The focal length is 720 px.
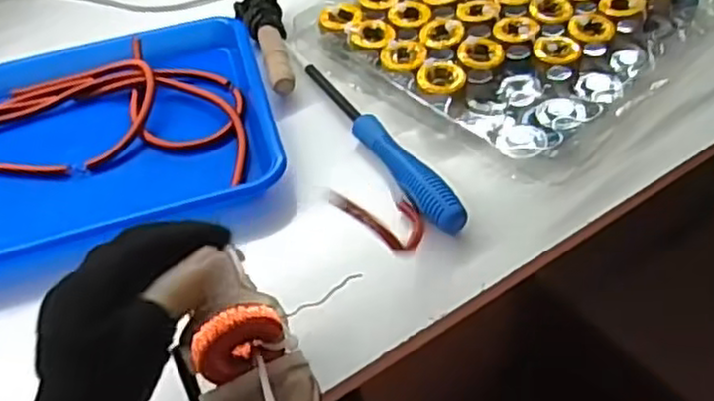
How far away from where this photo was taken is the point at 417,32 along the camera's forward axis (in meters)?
0.639

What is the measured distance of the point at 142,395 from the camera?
1.197 ft

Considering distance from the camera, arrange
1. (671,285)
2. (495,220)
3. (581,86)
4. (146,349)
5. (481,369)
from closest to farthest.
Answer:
(146,349), (495,220), (581,86), (481,369), (671,285)

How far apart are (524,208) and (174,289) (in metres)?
0.262

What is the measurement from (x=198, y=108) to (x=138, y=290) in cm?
32.7

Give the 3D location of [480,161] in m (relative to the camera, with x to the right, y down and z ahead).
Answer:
(0.097, -0.030, 0.561)

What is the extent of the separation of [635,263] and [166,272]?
1325 mm

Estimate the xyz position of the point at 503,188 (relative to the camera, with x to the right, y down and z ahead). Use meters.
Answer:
(0.111, -0.009, 0.538)

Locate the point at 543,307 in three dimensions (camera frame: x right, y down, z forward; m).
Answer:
(0.249, 0.142, 0.946)

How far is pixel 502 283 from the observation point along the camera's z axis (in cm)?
48.8

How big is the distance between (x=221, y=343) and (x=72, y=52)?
0.516 m

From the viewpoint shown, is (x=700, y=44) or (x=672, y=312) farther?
(x=672, y=312)

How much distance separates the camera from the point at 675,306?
1.470 meters

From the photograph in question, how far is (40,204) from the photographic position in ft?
1.975

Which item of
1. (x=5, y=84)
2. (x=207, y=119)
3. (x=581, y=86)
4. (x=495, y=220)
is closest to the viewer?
(x=495, y=220)

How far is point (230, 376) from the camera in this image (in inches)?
13.95

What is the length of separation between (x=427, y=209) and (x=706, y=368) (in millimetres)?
1074

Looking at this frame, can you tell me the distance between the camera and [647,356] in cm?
146.1

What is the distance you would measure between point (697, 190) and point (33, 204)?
1256 mm

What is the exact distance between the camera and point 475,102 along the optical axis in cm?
58.7

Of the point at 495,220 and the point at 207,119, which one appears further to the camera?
the point at 207,119

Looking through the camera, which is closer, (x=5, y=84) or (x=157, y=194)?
(x=157, y=194)

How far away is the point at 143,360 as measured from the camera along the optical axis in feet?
1.167
